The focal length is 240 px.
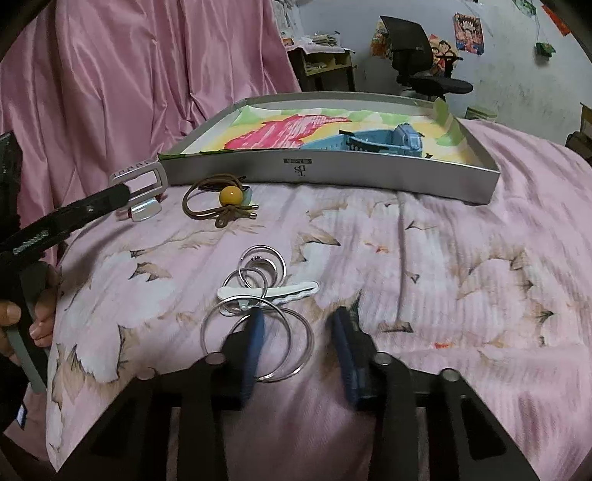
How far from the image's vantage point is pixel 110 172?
0.375 metres

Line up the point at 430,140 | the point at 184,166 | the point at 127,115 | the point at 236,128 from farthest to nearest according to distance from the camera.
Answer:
the point at 127,115, the point at 236,128, the point at 430,140, the point at 184,166

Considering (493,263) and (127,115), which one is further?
(127,115)

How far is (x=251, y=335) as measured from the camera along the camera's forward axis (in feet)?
0.300

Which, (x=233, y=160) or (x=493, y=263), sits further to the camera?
(x=233, y=160)

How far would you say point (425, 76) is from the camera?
1.132m

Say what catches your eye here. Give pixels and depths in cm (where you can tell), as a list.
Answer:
- white hair clip [271, 292]: 12.0 cm
- blue watch [386, 140]
- pink bedspread [448, 263]: 11.5 cm

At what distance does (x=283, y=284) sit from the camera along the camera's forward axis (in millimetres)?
130

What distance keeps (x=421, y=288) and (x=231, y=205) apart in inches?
5.39

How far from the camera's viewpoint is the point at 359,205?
169 millimetres

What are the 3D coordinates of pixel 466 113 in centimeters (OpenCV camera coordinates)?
(132.6, -102.5, 129.1)

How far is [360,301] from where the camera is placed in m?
0.115

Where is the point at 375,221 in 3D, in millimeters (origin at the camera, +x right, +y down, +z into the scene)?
(54, -13, 155)

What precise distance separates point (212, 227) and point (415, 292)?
138mm

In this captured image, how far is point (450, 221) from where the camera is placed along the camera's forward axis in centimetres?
13.7

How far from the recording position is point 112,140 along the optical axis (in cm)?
34.5

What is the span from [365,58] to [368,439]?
2.208 meters

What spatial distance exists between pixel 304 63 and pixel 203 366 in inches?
43.64
